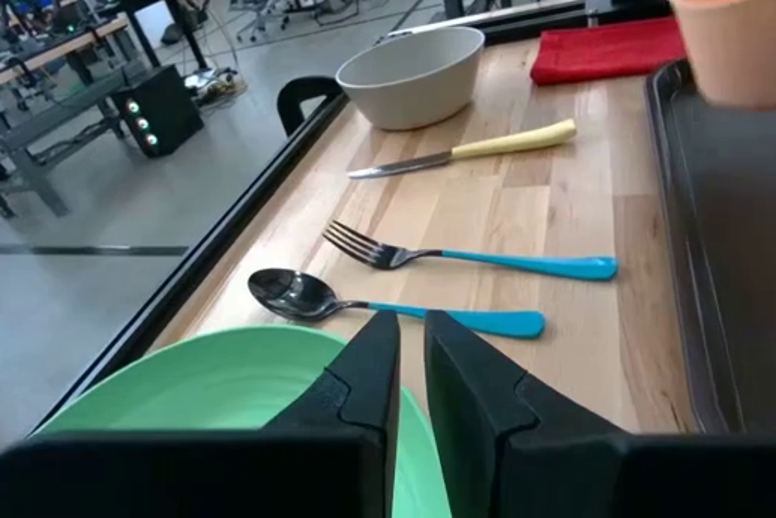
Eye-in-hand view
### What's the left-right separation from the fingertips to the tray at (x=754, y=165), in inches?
Around 9.7 in right.

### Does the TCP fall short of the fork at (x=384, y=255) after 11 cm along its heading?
yep

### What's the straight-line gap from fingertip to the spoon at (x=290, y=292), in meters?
It measures 0.233 m.

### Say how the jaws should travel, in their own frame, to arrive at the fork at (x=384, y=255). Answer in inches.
In the end effector's own frame, reaching the fork at (x=384, y=255) takes a move of 0.1 in left, 2.7 in down and 9.5 in forward.

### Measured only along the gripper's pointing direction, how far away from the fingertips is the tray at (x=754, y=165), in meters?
0.230 m or so.

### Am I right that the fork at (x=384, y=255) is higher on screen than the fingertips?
Yep.

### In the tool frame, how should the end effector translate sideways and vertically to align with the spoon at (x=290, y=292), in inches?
The gripper should go 2.6 in left and 3.3 in down.

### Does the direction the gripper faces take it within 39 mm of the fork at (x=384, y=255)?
nope

